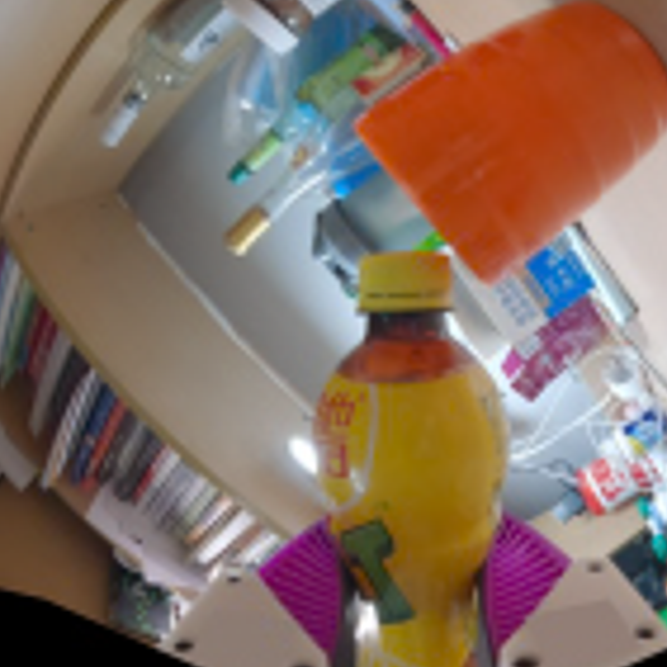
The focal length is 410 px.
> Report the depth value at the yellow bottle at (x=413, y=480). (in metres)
0.090
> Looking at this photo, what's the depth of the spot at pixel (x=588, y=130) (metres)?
0.086
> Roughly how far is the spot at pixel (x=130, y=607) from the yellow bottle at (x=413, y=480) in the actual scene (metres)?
0.866
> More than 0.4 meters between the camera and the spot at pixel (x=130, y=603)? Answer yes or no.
yes
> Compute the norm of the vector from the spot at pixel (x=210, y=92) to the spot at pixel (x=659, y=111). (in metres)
0.745
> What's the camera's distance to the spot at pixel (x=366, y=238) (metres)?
0.381
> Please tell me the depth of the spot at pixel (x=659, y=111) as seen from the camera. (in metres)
0.084
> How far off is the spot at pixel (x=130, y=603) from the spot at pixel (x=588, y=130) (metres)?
0.950
